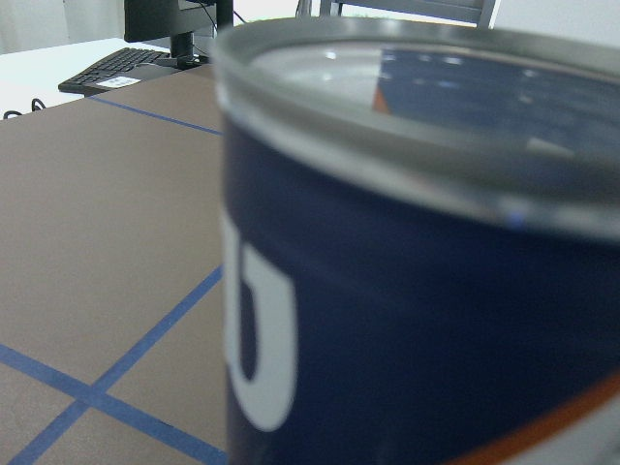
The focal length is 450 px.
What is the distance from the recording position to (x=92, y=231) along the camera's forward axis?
1.261ft

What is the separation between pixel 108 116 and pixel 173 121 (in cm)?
8.7

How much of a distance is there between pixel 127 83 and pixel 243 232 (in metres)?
0.824

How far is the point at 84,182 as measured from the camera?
0.454 metres

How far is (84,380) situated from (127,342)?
3.4 cm

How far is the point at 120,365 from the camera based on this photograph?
27.0 centimetres

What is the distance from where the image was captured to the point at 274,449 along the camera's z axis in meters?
0.139

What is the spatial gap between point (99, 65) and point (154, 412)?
45.51 inches

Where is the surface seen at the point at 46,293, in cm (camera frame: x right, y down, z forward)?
(-18.5, 4.1, 31.5)

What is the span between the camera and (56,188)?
0.439 m

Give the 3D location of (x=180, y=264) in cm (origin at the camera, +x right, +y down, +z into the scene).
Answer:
(-10.3, 2.4, 35.9)

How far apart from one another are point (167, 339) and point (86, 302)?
0.069 meters

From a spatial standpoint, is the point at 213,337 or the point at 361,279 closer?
the point at 361,279

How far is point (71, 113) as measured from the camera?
24.01 inches

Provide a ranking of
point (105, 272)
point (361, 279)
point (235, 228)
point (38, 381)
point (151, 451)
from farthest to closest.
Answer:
1. point (105, 272)
2. point (38, 381)
3. point (151, 451)
4. point (235, 228)
5. point (361, 279)

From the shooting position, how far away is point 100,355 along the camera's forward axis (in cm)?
27.5

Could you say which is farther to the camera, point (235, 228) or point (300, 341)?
point (235, 228)

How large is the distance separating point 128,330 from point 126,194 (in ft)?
0.634

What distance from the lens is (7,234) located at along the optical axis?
0.367 metres

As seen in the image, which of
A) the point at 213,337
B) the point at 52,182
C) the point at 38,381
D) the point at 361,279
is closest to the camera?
the point at 361,279

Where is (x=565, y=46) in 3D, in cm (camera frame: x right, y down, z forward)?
(19.7, -14.5, 34.5)

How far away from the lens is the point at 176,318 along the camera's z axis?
30.9 cm
